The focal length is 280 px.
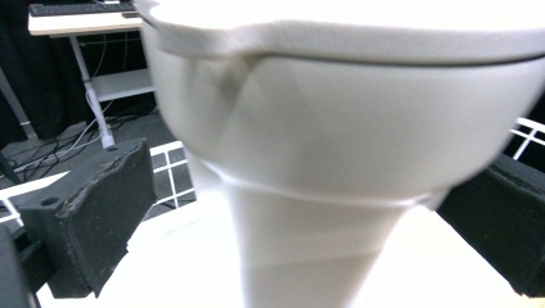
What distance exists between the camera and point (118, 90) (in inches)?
62.28

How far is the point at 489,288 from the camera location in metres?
0.154

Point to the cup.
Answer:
(321, 148)

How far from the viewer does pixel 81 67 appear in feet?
4.616

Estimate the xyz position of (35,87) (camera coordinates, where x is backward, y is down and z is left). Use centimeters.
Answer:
(-148.1, -35.6, 127.0)

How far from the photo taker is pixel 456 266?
16.5 cm

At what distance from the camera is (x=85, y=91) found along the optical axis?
1.662 m

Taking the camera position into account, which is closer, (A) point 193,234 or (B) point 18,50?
(A) point 193,234

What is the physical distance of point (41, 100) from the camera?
1524 mm

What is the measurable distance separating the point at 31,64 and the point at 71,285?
1878 millimetres

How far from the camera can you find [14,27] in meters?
1.325

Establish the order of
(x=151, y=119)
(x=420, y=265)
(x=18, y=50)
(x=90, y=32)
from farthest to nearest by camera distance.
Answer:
(x=151, y=119) > (x=18, y=50) > (x=90, y=32) > (x=420, y=265)

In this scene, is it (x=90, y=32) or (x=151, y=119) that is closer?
(x=90, y=32)

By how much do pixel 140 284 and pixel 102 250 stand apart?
0.342 ft

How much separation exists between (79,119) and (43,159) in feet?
1.135

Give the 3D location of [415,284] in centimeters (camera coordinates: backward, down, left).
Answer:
(-15.4, 7.2, -7.9)

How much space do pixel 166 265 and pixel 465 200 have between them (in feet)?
0.504

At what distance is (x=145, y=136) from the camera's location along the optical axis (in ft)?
6.137
